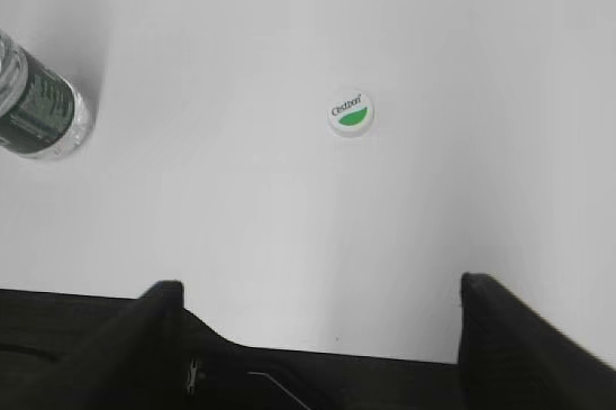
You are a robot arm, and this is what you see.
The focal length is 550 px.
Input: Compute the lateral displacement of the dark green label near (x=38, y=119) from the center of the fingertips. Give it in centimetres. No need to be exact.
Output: Left: 16 centimetres.
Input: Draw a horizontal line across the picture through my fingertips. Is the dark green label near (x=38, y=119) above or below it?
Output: Above.
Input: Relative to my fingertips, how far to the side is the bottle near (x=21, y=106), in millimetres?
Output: Left: 164 millimetres.
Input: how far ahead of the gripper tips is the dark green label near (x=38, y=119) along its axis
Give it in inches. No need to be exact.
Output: 9 inches.
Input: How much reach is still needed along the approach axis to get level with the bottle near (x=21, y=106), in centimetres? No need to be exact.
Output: 21 centimetres.
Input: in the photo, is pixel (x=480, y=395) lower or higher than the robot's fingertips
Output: Lower.
